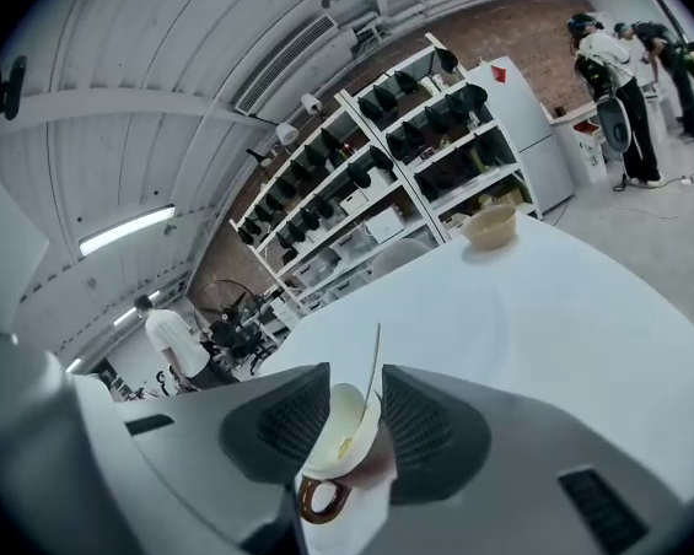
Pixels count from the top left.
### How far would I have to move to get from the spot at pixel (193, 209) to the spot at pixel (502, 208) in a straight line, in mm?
4458

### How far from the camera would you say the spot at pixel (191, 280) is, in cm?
480.9

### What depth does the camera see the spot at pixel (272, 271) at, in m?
2.699

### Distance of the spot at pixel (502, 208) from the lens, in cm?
30.1

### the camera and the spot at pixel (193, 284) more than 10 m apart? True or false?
False.

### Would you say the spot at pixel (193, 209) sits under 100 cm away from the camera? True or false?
False.

